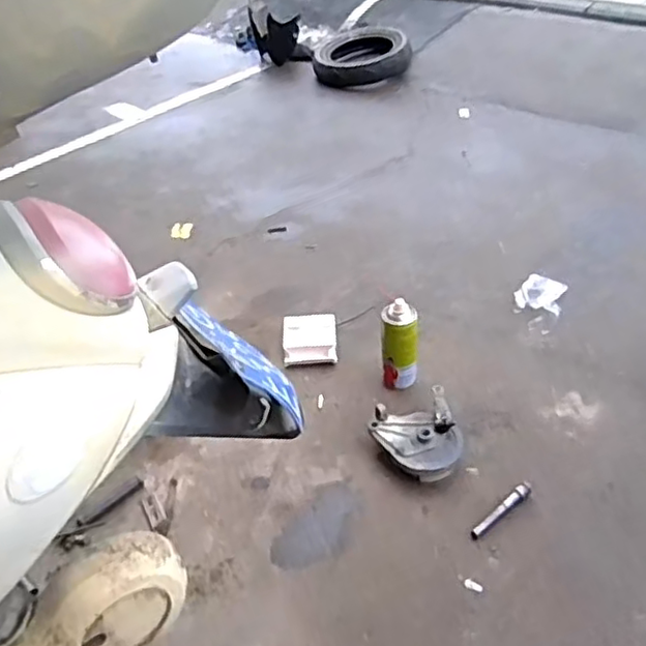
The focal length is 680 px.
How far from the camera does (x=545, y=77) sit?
2.331 metres

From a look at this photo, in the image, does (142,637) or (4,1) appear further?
(142,637)

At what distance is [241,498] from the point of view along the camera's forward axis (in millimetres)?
1092

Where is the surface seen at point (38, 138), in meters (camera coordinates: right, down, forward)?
(-0.910, -0.591, 2.161)

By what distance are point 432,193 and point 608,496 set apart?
3.344ft

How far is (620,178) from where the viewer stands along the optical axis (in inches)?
68.71

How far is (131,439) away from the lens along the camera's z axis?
1.759ft

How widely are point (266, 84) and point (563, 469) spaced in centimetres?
186.1

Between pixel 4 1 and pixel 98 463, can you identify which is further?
pixel 98 463

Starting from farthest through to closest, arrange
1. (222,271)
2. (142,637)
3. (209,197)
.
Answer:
(209,197) → (222,271) → (142,637)

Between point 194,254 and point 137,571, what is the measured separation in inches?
45.68

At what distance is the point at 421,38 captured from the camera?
252.2 cm

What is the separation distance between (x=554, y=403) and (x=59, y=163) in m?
1.697

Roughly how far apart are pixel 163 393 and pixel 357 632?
52.1 centimetres

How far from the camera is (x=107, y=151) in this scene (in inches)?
86.23

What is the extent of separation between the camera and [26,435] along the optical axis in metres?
0.467

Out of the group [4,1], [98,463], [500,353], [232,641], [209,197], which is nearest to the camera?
[4,1]

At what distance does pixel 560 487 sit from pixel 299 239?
0.914 metres

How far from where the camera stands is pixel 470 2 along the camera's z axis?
259.0 cm

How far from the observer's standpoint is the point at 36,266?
49.0cm

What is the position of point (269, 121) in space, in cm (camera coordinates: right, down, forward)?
(-17.6, -66.3, 222.4)

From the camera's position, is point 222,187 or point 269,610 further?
point 222,187

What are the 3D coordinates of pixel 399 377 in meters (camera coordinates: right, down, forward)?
(0.143, 0.102, 1.266)
